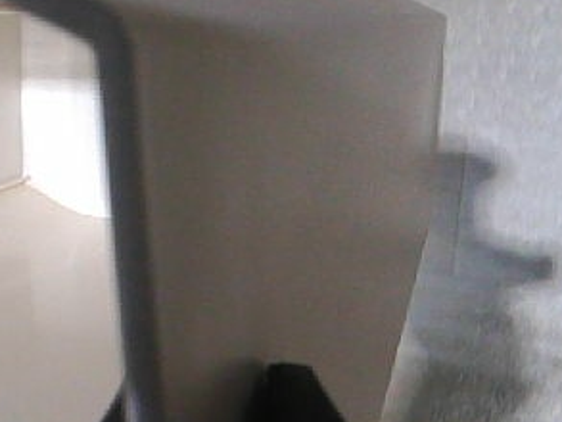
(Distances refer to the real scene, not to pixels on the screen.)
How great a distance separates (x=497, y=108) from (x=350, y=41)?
0.605 meters

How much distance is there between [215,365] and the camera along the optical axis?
107 mm

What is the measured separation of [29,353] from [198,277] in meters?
0.324

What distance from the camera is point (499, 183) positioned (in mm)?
735

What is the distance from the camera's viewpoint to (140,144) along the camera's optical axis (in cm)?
7.9

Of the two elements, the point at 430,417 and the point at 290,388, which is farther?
the point at 430,417

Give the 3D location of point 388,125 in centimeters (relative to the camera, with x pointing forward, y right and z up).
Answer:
(25.3, 2.8, 2.3)

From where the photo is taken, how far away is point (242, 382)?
11.8 centimetres

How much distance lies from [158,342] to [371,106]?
0.440 ft

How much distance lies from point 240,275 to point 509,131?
65.4 centimetres

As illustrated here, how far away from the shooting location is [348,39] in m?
0.180

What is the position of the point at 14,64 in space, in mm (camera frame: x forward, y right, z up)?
(611, -174, 96)

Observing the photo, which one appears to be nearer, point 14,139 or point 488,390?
point 14,139

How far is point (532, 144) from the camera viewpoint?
72.2 centimetres

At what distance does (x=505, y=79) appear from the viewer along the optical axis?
0.757m

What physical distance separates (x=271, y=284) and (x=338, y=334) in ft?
0.215

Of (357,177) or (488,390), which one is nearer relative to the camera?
(357,177)

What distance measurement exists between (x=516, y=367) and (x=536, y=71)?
22.2cm

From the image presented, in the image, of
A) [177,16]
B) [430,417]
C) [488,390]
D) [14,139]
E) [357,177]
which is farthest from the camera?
[430,417]

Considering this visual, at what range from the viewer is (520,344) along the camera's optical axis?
2.265 feet

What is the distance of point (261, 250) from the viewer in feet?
0.418

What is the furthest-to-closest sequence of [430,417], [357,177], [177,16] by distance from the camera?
[430,417] > [357,177] > [177,16]

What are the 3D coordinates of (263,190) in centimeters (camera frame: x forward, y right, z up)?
(12.3, -0.2, 0.3)
